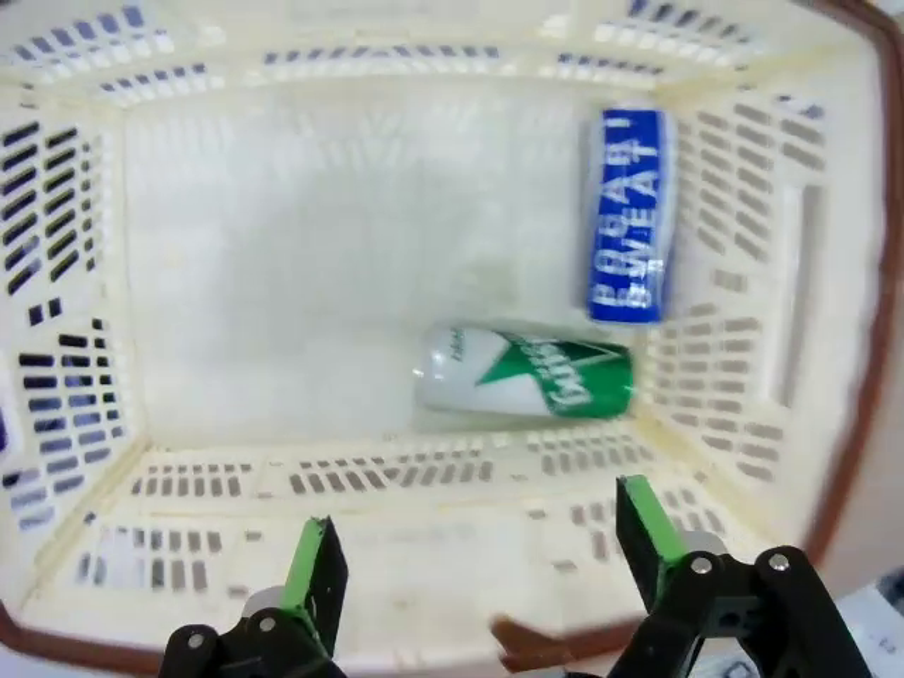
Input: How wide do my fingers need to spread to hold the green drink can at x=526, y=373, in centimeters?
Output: 4.9 centimeters.
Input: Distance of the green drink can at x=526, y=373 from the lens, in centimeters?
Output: 29.7 centimeters.
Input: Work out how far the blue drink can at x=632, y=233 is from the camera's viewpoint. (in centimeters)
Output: 27.9 centimeters.
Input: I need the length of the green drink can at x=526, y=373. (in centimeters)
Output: 13.1 centimeters.
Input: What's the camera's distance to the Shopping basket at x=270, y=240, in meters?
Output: 0.297 meters.
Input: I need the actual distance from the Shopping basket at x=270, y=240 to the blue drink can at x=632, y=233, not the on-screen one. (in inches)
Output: 8.5 inches.
